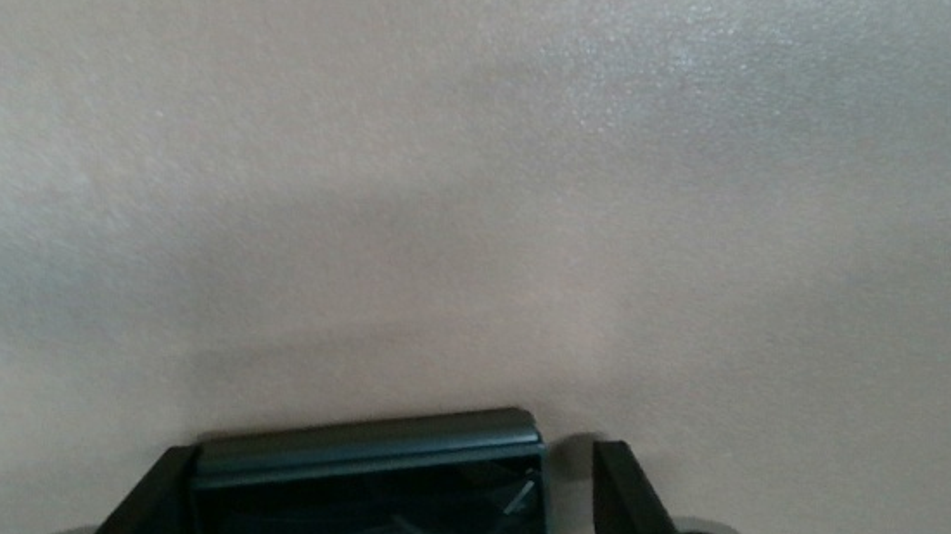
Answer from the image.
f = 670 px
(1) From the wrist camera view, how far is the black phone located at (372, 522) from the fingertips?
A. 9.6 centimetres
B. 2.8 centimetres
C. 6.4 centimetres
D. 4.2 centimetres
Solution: B
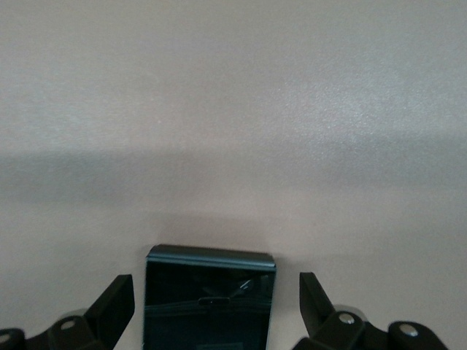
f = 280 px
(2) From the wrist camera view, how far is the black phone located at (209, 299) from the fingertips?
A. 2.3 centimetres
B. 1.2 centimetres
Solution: B
